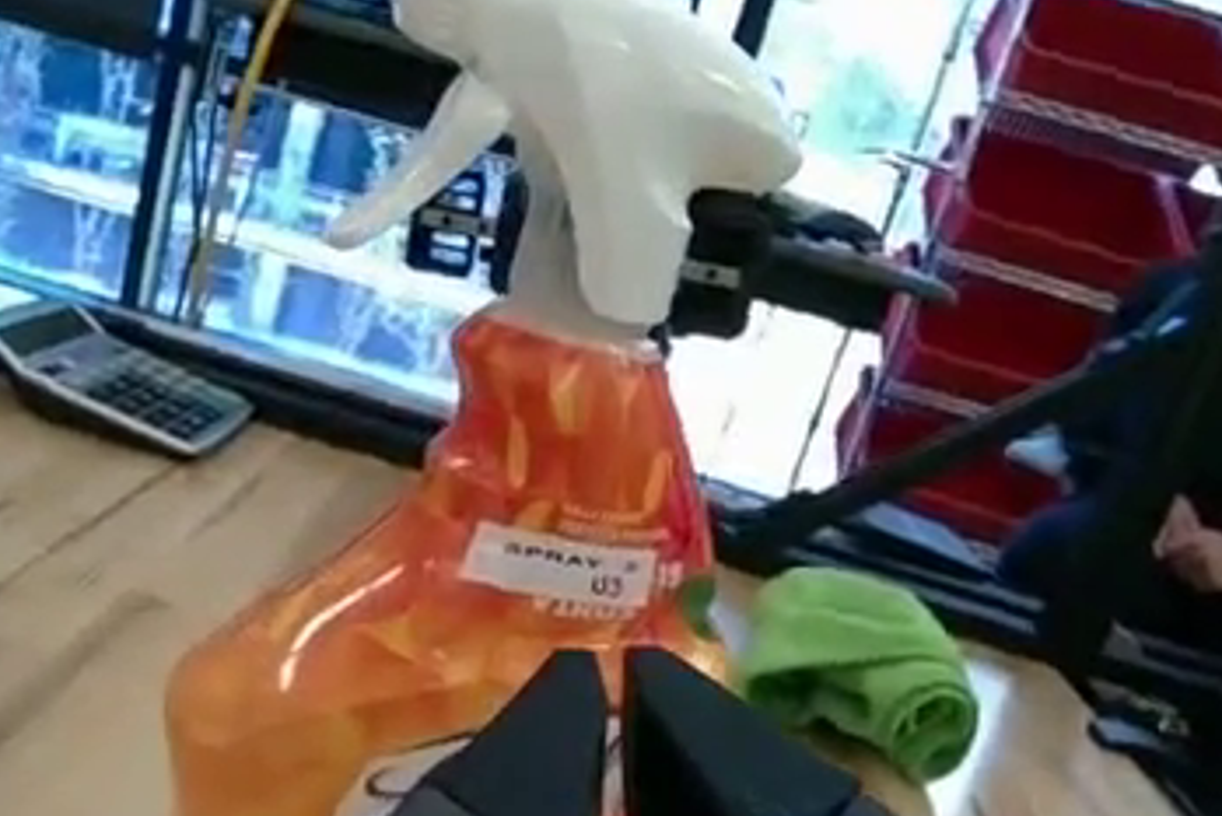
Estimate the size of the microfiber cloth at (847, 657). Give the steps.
Physical size: about 11.7 cm
Opposite edges: (751, 615), (976, 714)
Apparent size = sqrt((976 - 751)^2 + (714 - 615)^2) = 246 px
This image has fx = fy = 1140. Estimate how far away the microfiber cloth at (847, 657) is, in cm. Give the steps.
Distance = focal length * physical size / apparent size = 1140 * 11.7 / 246 = 54.2 cm
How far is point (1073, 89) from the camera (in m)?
2.239
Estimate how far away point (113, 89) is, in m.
3.163
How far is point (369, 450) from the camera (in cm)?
78.2
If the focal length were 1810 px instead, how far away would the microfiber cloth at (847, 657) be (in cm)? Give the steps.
Distance = focal length * physical size / apparent size = 1810 * 11.7 / 246 = 86.1 cm
